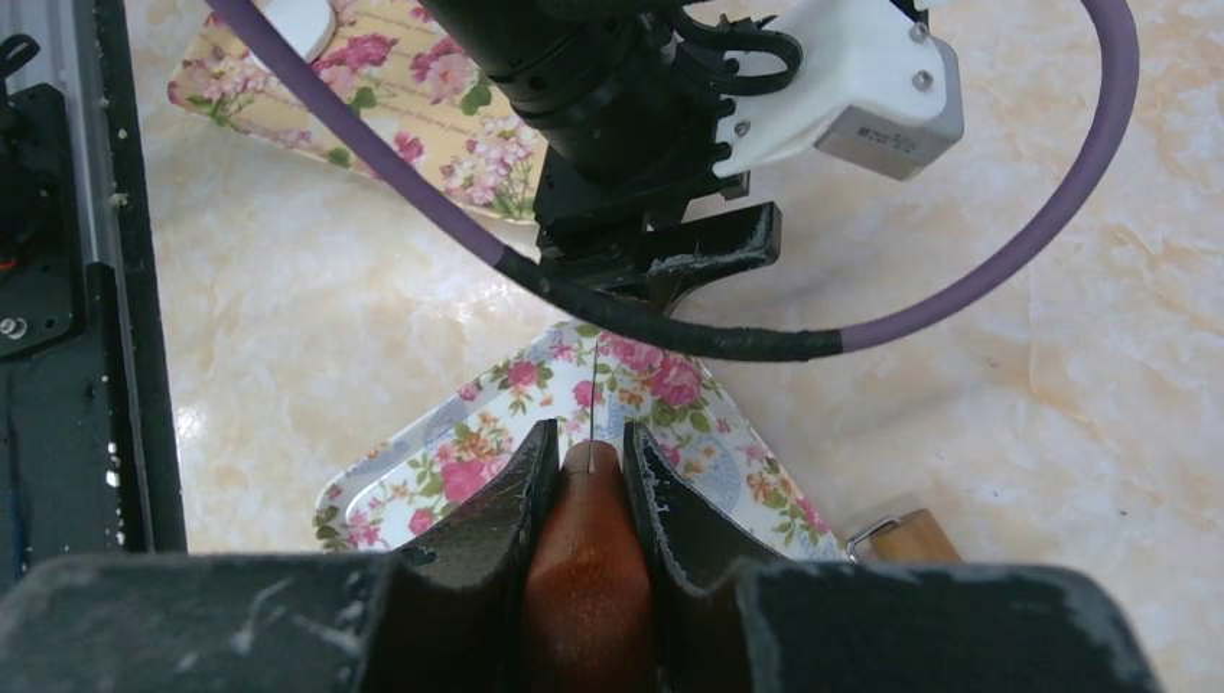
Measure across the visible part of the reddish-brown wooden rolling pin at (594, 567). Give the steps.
Physical size ~ 1.2 cm
Edges: (530, 567), (644, 567)
Apparent size = 644 - 530 = 114 px
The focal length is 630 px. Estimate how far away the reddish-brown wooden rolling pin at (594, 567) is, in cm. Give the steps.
Distance = focal length * physical size / apparent size = 630 * 1.2 / 114 = 6.6 cm
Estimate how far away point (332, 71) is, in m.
0.411
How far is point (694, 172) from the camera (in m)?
0.214
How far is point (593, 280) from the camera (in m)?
0.246
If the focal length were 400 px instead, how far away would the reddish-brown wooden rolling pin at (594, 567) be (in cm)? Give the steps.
Distance = focal length * physical size / apparent size = 400 * 1.2 / 114 = 4.2 cm
